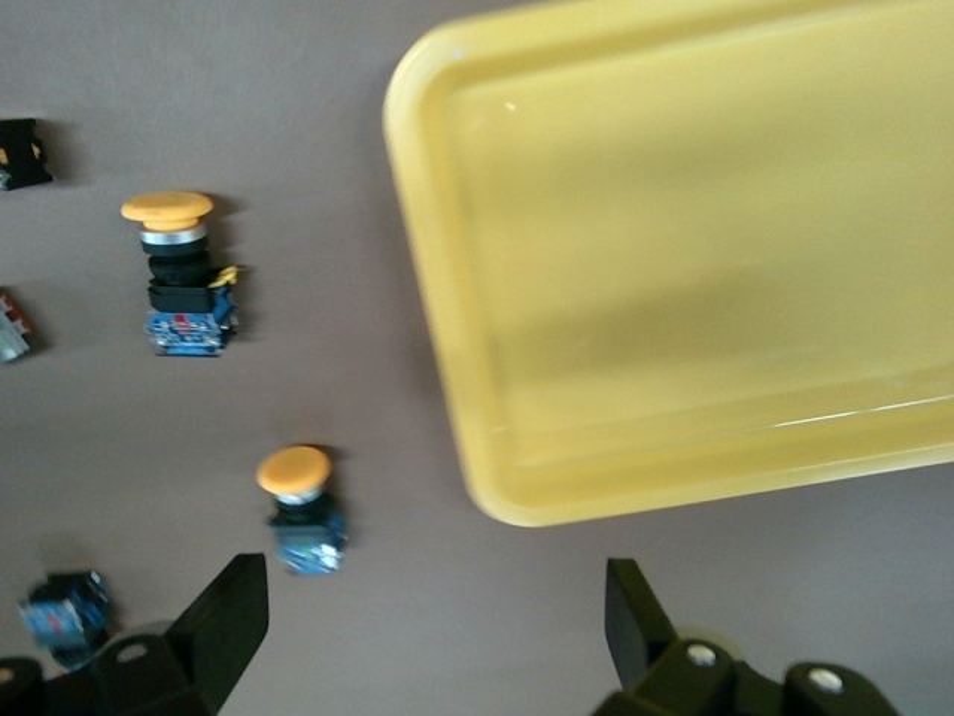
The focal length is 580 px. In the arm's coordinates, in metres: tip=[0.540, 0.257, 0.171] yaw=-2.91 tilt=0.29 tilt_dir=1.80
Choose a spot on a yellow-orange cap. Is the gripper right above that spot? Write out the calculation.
Yellow-orange cap: at (167, 212)
Where the gripper would land: (456, 363)
Gap right in the image ≈ -0.129 m
Gap up in the image ≈ 0.080 m
Image right, in the arm's axes = (cos(yaw), sin(yaw)) = (cos(-2.91), sin(-2.91)) = (-0.973, -0.230)
Image up, in the arm's axes = (-sin(yaw), cos(yaw)) = (0.230, -0.973)
Move = gap right × image right + gap up × image up = -0.129 × (-0.973, -0.230) + 0.080 × (0.230, -0.973) = (0.144, -0.048) m
Target = tip + move = (0.540, 0.257) + (0.144, -0.048) = (0.684, 0.209) m
Distance to move = √(0.144² + (-0.048)²) = 0.152 m
Lined up (within 0.02 m)? 0.152 ≥ 0.02, so no
